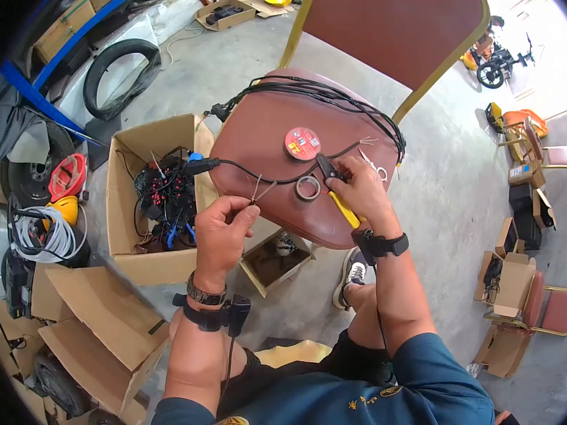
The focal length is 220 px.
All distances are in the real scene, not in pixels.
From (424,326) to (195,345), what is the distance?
360mm

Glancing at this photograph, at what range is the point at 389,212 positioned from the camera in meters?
0.333

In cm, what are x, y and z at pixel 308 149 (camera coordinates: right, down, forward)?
(4.8, -12.4, 41.9)

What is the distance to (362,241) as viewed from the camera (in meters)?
0.394

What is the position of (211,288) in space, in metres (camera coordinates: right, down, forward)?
(-0.100, 0.104, 0.276)

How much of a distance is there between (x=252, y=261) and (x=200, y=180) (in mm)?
408

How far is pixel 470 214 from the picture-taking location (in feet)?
3.382

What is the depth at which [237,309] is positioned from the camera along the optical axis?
0.312 meters

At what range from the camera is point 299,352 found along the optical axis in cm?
55.2

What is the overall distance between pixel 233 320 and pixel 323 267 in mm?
607

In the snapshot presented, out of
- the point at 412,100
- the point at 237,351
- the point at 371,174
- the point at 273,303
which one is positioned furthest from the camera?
the point at 273,303

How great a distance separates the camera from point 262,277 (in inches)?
33.87

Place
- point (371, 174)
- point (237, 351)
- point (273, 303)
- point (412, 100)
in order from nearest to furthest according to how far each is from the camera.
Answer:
1. point (371, 174)
2. point (237, 351)
3. point (412, 100)
4. point (273, 303)

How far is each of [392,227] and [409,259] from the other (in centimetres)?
6.5

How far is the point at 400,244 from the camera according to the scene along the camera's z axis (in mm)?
318

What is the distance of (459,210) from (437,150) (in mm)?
398

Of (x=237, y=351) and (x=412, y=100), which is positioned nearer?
(x=237, y=351)

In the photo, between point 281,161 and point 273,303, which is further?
point 273,303

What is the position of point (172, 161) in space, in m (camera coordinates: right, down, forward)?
(-0.424, -0.192, 0.738)

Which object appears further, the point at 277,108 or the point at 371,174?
the point at 277,108

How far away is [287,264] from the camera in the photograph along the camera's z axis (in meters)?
0.861

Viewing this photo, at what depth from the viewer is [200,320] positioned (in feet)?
0.890

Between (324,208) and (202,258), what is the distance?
9.75 inches
